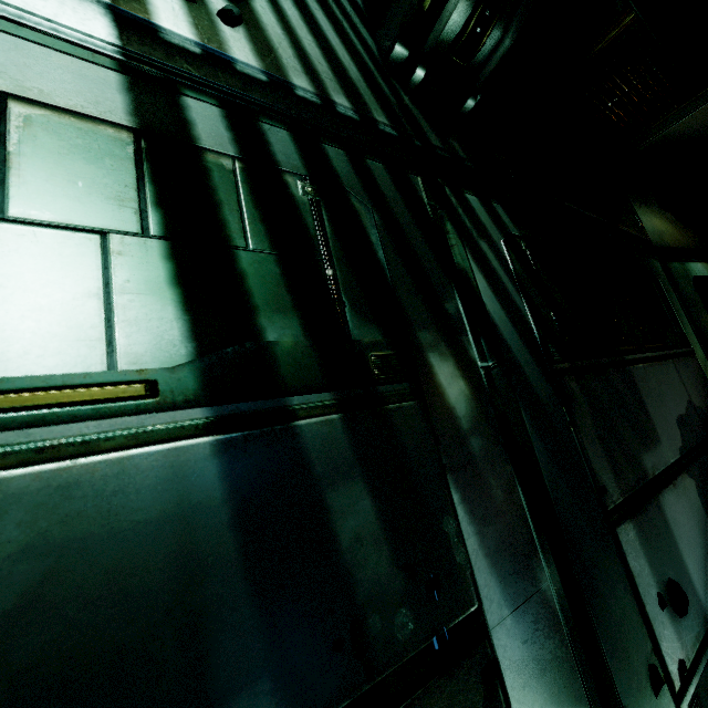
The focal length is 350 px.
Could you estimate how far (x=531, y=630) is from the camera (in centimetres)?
114

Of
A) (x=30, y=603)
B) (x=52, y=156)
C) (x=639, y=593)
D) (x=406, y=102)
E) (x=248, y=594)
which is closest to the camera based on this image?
(x=30, y=603)

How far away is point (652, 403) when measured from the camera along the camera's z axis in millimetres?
2301

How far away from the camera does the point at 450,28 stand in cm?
177

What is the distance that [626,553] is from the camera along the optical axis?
1.56 meters

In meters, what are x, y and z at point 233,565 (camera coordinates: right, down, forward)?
(-0.25, 0.44, 0.74)

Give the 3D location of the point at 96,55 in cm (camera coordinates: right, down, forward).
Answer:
(-71, -82, 98)

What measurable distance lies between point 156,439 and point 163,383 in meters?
0.12

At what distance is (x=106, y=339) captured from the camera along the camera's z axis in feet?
2.51

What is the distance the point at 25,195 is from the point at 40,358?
14.9 inches

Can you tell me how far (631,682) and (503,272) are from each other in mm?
1732

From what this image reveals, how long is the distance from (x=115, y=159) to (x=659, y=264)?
188 inches

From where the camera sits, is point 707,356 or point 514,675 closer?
point 514,675

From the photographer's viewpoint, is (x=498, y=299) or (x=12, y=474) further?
(x=498, y=299)

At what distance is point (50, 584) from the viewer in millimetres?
592

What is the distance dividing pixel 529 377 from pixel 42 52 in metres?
1.96

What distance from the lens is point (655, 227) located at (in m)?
4.11

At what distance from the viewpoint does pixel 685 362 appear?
301cm

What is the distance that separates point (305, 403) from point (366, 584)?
48 cm

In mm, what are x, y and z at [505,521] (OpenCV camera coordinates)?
(526, 584, 1233)

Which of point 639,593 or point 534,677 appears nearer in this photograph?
point 534,677

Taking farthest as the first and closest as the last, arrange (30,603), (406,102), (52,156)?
(406,102) > (52,156) > (30,603)

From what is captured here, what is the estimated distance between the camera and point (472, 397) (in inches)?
53.6
